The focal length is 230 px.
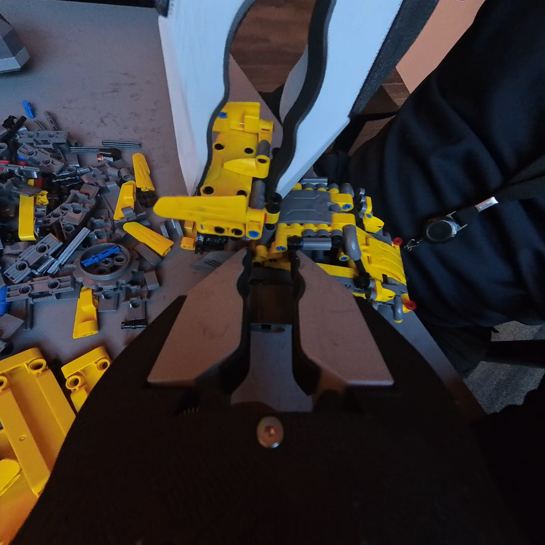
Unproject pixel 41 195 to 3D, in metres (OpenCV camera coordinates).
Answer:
(-0.183, -0.061, 0.181)

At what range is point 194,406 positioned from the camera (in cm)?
6.4

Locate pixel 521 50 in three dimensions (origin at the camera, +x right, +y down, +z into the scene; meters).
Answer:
(0.208, -0.185, 0.191)

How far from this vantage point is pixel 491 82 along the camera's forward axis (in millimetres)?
208

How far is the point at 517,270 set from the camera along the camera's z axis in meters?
0.232

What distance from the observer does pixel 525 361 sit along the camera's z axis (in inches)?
15.34

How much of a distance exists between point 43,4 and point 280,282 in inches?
17.27

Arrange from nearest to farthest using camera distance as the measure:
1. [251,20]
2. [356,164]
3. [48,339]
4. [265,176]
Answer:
[265,176] < [48,339] < [356,164] < [251,20]

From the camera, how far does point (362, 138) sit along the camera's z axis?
124.1 centimetres

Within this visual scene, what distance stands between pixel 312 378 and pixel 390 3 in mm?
131

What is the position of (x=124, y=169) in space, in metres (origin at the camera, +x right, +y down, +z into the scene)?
(-0.126, -0.088, 0.194)

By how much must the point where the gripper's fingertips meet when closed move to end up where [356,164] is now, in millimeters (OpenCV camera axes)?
(122, -142, 181)

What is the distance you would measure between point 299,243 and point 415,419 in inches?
3.68

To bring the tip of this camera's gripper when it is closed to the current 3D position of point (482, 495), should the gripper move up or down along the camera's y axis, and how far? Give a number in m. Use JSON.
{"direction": "down", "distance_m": 0.058}

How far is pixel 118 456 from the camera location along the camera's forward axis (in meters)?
0.046

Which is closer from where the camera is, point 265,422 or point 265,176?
point 265,422

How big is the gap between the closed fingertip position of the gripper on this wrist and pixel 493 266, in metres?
0.252

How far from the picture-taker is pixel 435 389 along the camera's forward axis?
0.062 meters

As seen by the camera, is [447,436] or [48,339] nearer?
[447,436]

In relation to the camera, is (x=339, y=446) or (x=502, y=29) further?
(x=502, y=29)

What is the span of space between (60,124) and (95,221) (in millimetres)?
119

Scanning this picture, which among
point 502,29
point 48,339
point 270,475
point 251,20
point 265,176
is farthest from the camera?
point 251,20

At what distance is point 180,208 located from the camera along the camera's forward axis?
97mm

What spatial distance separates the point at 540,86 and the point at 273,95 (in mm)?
317

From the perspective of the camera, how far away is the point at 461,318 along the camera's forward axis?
0.308m

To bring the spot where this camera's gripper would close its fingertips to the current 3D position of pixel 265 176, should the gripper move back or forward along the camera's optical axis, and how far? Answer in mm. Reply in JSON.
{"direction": "back", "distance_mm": 34}

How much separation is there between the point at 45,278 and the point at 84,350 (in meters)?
0.055
